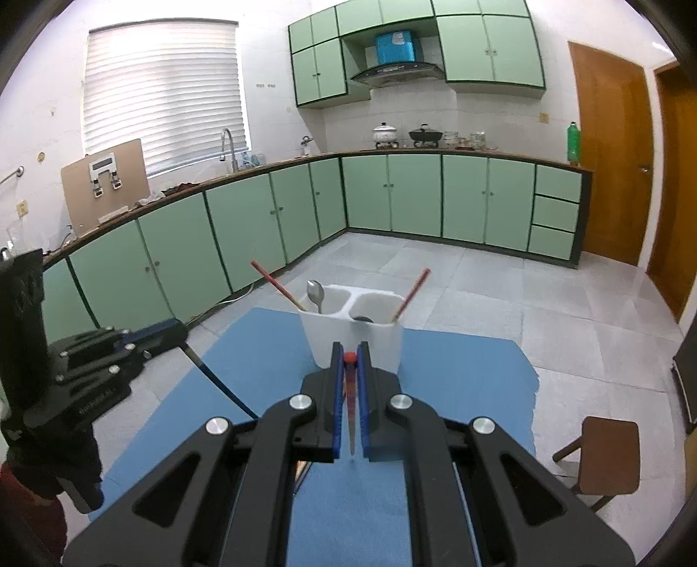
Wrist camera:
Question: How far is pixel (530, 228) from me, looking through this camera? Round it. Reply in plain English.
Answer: Relative to the camera, pixel (530, 228) sits at a depth of 1.63 metres.

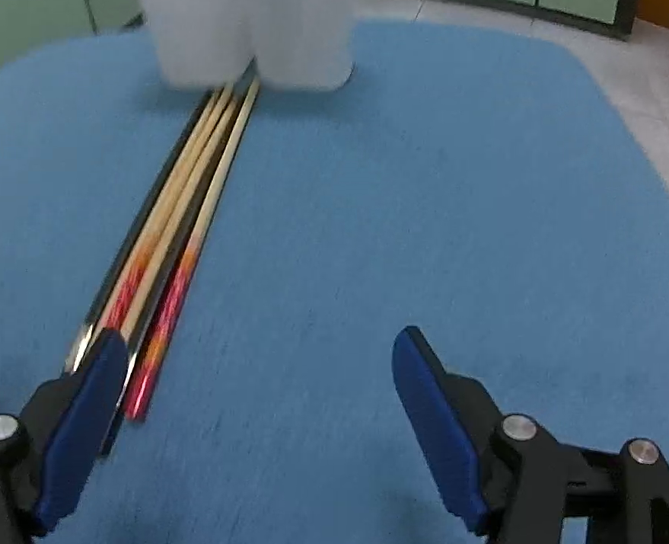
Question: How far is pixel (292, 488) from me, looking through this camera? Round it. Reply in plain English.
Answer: Relative to the camera, pixel (292, 488) sits at a depth of 0.14 metres.

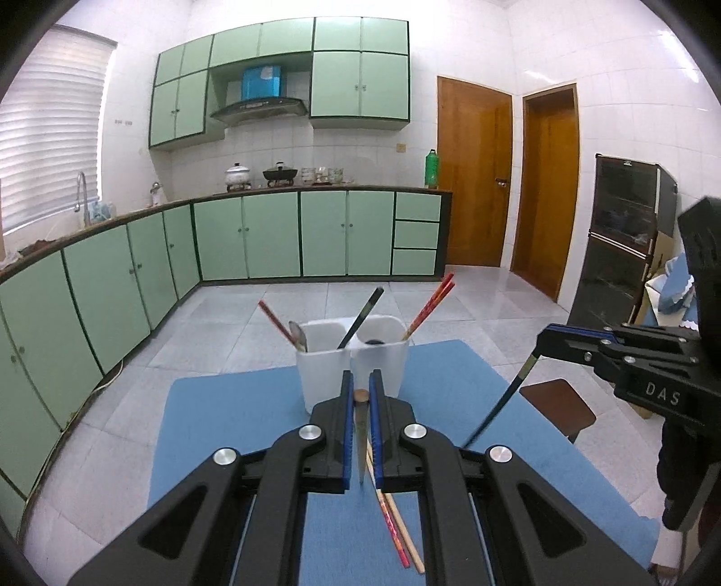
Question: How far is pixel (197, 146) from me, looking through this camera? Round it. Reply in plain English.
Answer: Relative to the camera, pixel (197, 146) sits at a depth of 2.07 metres.

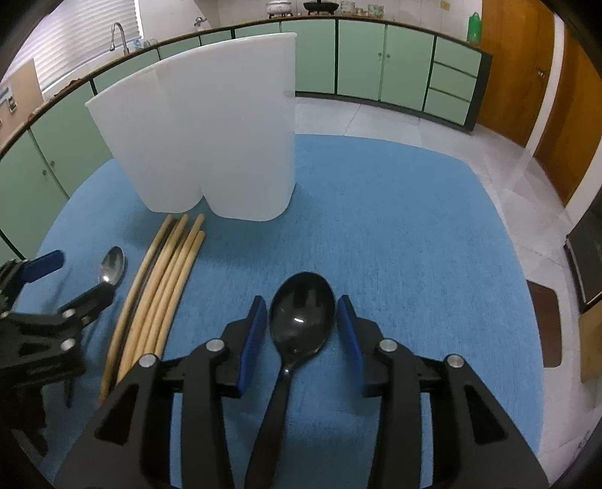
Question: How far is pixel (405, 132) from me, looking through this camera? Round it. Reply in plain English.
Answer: Relative to the camera, pixel (405, 132) sits at a depth of 1.30 metres.

